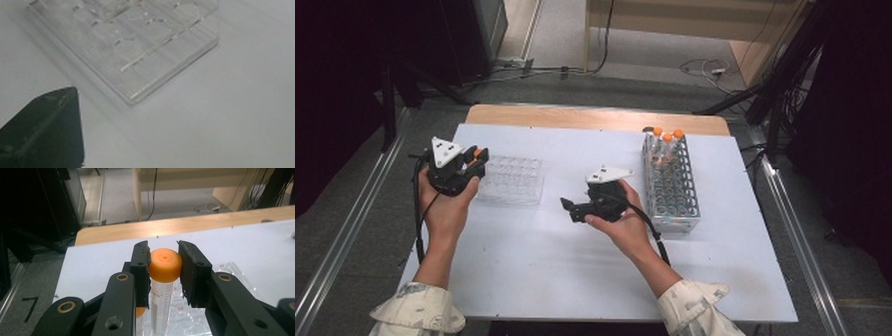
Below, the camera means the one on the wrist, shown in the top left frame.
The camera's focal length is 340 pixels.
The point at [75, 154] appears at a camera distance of 9 centimeters.
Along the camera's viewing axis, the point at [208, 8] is 26 centimeters out.
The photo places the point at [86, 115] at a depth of 22 centimeters.
